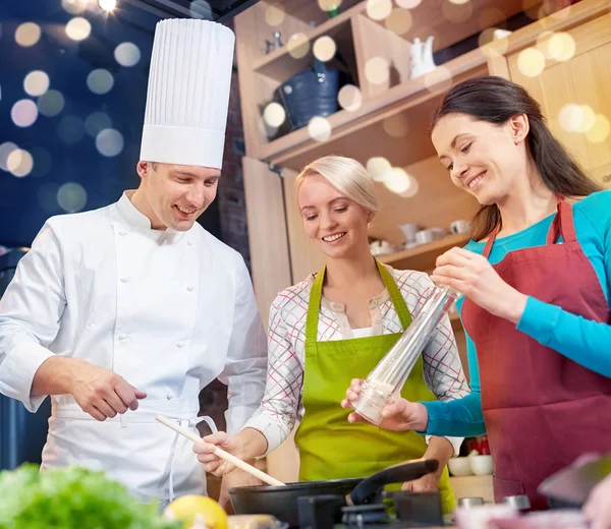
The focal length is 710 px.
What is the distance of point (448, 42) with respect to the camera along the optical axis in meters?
3.12

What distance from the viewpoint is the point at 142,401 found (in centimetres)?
168

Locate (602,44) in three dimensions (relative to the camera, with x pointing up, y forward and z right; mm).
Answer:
(728, 2334, 980)

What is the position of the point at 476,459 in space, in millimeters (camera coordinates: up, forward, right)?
(-726, 2631, 635)

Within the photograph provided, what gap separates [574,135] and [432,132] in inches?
42.6

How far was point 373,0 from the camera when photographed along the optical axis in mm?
2986

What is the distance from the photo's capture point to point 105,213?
6.22 ft

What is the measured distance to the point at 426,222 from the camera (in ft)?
10.4

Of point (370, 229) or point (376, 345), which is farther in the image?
point (370, 229)

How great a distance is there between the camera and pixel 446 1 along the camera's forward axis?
115 inches

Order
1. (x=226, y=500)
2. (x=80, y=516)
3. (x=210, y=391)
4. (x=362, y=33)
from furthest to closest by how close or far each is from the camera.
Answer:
(x=210, y=391) > (x=362, y=33) > (x=226, y=500) > (x=80, y=516)

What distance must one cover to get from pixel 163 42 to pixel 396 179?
5.23 ft

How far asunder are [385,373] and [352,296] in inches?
22.3

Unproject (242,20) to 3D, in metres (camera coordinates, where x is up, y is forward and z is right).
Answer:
(1.15, 3.34, -0.30)

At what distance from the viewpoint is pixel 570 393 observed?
48.7 inches

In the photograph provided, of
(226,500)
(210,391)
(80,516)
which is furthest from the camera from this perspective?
(210,391)

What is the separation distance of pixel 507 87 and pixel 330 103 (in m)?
1.68

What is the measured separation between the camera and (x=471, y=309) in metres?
1.43

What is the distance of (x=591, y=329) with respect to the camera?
1132 millimetres

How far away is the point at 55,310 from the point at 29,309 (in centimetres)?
6

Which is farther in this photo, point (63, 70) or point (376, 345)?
point (63, 70)

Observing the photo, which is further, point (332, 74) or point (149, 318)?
point (332, 74)

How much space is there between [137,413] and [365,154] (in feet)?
6.00
